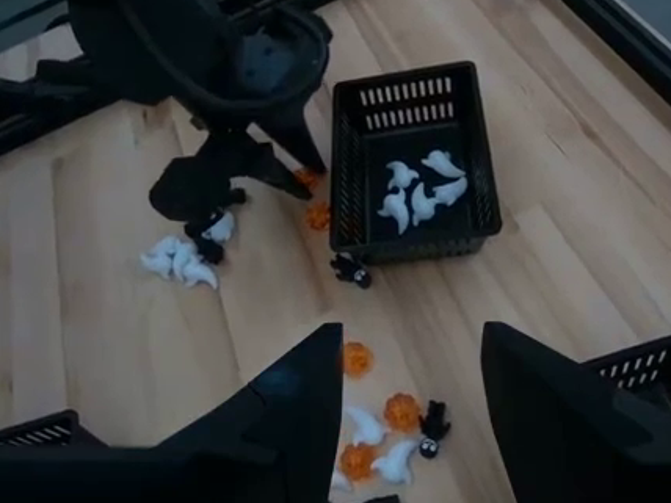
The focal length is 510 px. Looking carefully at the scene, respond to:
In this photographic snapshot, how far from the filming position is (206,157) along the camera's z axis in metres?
0.36

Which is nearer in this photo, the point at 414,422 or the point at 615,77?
the point at 414,422

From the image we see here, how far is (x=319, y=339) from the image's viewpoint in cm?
9.6

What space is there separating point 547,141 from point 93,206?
1.353 feet

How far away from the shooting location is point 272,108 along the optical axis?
1.054 feet

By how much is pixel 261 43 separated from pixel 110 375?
271 millimetres

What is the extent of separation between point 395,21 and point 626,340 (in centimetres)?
37.1

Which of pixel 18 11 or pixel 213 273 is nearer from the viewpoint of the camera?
pixel 213 273

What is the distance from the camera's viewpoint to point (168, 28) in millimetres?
259

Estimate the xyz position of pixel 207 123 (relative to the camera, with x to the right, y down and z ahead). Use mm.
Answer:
(-87, -88, 355)

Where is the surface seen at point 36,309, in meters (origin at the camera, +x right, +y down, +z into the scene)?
(-0.256, 0.050, 0.451)

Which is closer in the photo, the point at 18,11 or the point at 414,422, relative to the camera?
the point at 414,422

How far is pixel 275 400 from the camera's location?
0.07 metres

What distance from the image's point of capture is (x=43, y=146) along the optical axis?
1.824ft

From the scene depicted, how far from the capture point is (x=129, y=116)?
54.4 cm

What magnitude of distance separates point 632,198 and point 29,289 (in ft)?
1.65

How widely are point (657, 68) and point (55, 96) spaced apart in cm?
56.3

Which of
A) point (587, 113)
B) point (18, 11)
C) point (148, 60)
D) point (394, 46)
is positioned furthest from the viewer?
point (18, 11)

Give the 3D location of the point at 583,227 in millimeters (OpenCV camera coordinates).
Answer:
(180, -17, 358)

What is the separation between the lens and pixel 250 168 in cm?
37.4

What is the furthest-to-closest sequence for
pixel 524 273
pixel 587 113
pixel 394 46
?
pixel 394 46
pixel 587 113
pixel 524 273

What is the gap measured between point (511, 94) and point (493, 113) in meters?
0.03

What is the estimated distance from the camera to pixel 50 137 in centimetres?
56.0
